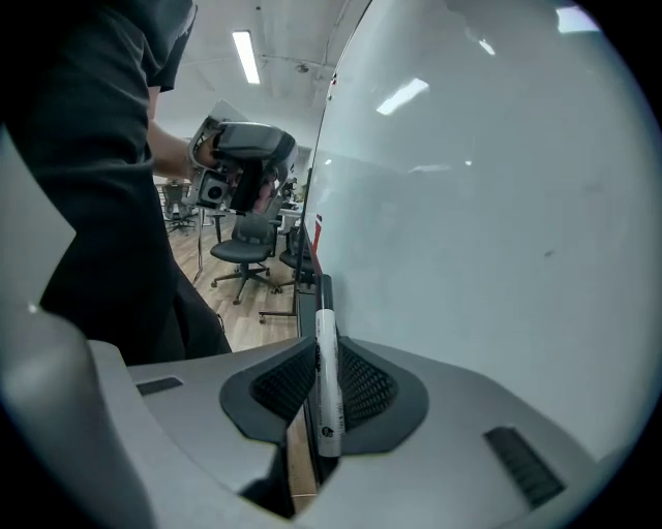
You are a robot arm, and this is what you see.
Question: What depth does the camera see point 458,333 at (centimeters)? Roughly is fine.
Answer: Approx. 6 cm

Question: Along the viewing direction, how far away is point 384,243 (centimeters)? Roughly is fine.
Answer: Approx. 14 cm

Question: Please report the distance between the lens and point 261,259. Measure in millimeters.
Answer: Approx. 1292 mm

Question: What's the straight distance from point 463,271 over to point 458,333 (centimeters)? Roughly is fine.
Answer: Approx. 3 cm

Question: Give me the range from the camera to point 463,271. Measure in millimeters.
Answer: Approx. 65 mm

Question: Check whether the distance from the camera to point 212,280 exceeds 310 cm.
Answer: Nope

